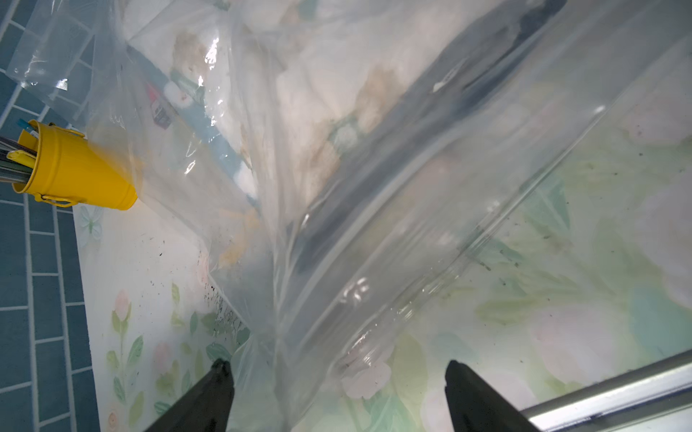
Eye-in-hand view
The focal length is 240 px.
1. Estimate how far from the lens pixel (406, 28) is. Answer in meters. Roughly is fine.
0.14 m
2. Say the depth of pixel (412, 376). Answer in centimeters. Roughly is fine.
20 cm
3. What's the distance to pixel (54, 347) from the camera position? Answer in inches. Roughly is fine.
18 in
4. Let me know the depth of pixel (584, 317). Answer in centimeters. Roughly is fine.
16 cm
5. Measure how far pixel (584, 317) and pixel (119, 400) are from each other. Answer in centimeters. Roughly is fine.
58 cm
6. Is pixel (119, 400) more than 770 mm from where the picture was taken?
No
